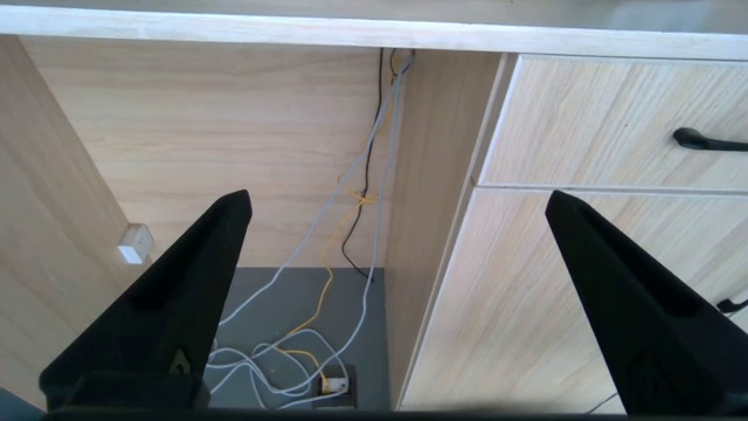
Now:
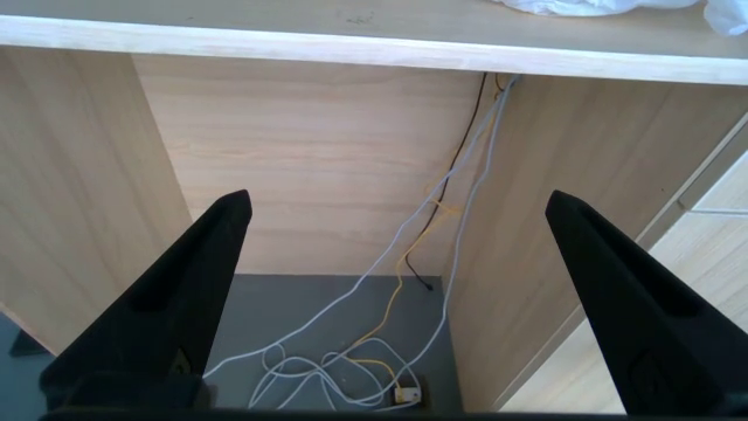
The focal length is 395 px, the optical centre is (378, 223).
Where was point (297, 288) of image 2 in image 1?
[237, 280]
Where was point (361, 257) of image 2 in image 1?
[299, 249]
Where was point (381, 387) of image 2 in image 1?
[308, 377]
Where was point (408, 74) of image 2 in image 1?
[306, 61]
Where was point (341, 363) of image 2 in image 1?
[272, 353]
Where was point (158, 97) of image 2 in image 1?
[62, 89]
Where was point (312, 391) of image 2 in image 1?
[240, 381]
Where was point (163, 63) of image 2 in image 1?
[59, 55]
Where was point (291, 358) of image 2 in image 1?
[222, 349]
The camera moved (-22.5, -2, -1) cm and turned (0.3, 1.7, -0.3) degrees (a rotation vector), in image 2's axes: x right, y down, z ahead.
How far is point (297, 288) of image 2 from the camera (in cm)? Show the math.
Match in image 1: (237, 280)
Lens distortion: small
Corrected for the turn = (237, 280) rotated by (-0.3, -1.7, 0.3) degrees = (223, 282)
Parallax in x = 223 − 297 = -74 px
Pixels from centre = 223 − 378 = -155 px
Depth = (focal length × move right − pixels from centre × move ahead) / parallax = (395 × (-22.5) − (-155) × (-1)) / (-74) = (-8887.5 − 155) / (-74) = -9042.5 / (-74) = 122.2 cm
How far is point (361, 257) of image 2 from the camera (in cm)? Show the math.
Match in image 1: (299, 249)
Lens distortion: small
Corrected for the turn = (299, 249) rotated by (-0.3, -1.7, 0.3) degrees = (287, 251)
Parallax in x = 287 − 361 = -74 px
Pixels from centre = 287 − 378 = -91 px
Depth = (focal length × move right − pixels from centre × move ahead) / parallax = (395 × (-22.5) − (-91) × (-1)) / (-74) = (-8887.5 − 91) / (-74) = -8978.5 / (-74) = 121.3 cm
